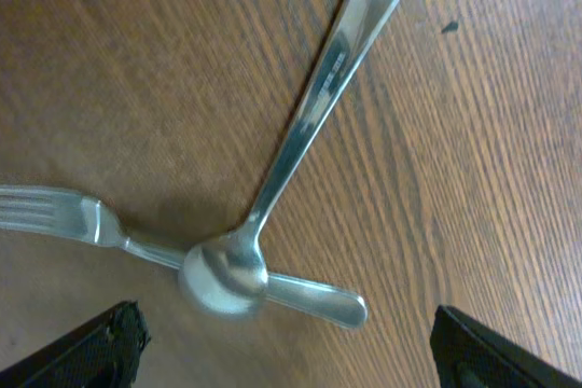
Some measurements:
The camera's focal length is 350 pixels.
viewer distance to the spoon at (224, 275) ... 17.0 cm
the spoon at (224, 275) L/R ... left
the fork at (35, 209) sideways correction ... left 12.9 cm
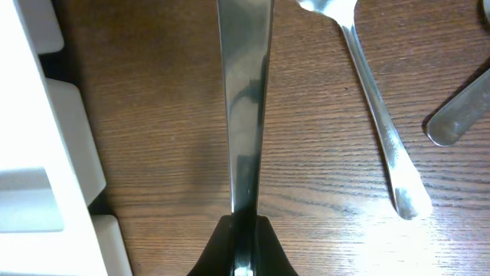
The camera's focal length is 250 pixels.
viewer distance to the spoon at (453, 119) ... 13.4 cm
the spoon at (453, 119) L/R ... right
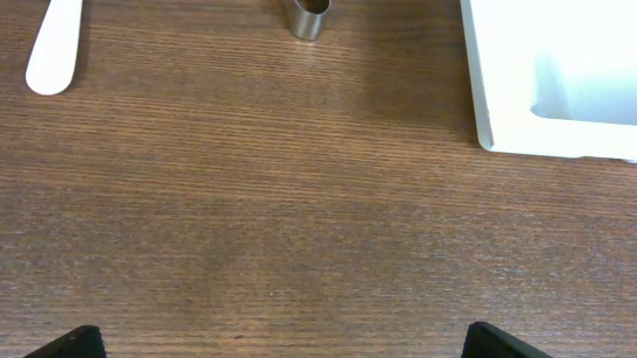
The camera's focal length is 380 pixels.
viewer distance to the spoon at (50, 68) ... 19.1 cm
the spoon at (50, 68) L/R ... left
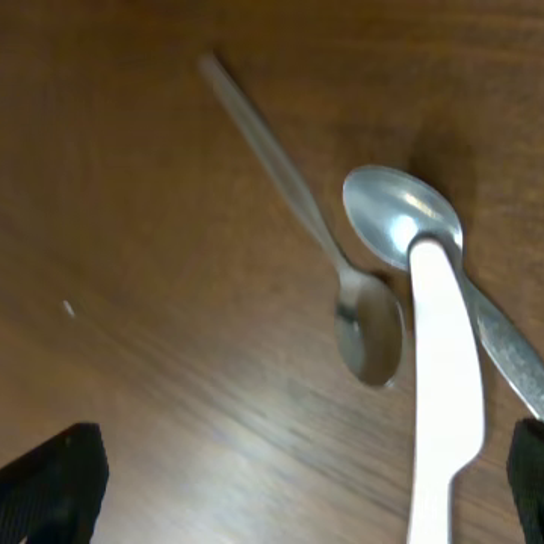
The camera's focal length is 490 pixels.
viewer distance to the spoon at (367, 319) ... 17.7 cm
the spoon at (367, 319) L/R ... right
